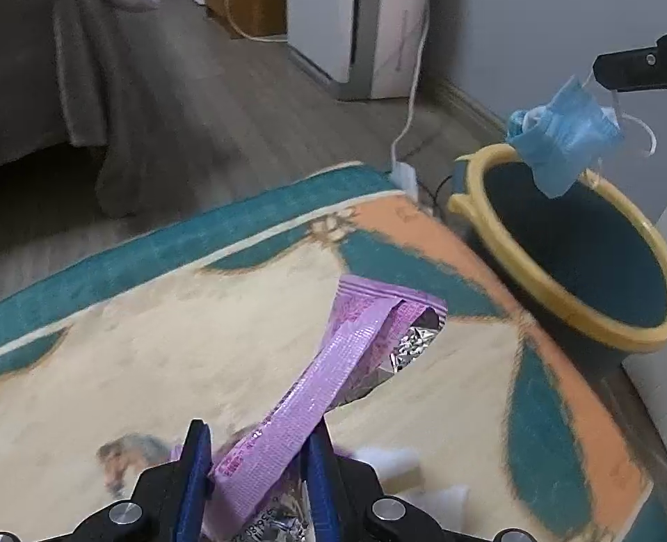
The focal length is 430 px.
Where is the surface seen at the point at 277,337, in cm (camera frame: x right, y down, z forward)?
(-3.6, 4.3, 27.6)

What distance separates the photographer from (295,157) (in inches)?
33.24

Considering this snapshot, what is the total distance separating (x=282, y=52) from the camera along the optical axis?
1.31 m

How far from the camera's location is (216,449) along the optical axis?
222 millimetres

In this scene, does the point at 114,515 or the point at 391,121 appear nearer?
the point at 114,515

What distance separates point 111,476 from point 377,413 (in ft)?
0.54

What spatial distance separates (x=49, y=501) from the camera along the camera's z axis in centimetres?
18.0

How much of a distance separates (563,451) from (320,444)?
0.706ft

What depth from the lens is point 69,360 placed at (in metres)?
0.24

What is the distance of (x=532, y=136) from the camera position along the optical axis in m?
0.22

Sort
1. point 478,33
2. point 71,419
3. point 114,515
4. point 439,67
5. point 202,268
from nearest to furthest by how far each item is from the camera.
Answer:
point 114,515 < point 71,419 < point 202,268 < point 478,33 < point 439,67

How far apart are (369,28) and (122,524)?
42.59 inches

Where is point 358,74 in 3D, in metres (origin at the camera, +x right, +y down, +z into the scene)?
(0.079, -0.500, 1.010)

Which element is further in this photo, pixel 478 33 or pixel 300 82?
pixel 300 82

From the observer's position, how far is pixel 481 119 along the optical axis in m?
0.97

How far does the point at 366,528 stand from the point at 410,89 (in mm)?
1181

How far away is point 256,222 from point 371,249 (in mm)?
91

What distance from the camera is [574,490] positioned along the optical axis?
0.697 feet

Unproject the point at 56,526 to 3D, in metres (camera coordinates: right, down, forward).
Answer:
(-0.153, 0.142, 0.172)

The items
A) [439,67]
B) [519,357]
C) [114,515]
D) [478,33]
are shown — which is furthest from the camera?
[439,67]

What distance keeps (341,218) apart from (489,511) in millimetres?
241

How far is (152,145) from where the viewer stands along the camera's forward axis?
782mm

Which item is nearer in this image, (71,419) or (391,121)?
(71,419)
